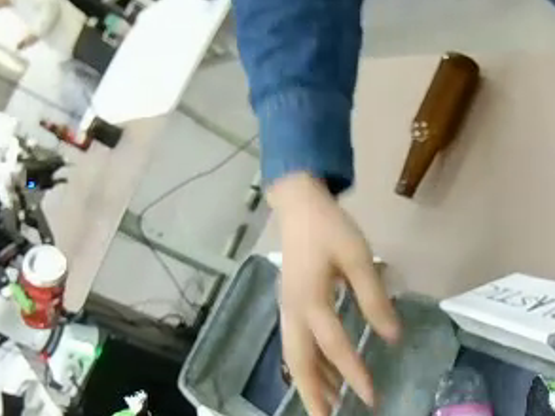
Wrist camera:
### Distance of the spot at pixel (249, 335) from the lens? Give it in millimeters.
975 millimeters

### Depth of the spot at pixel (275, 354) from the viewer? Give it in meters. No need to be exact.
0.94 meters

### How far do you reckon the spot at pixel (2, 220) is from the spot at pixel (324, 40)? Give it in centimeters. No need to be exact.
44 centimeters

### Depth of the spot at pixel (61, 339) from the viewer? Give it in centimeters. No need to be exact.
191 centimeters

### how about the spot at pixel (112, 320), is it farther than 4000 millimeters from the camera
No

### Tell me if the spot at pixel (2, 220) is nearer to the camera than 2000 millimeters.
Yes

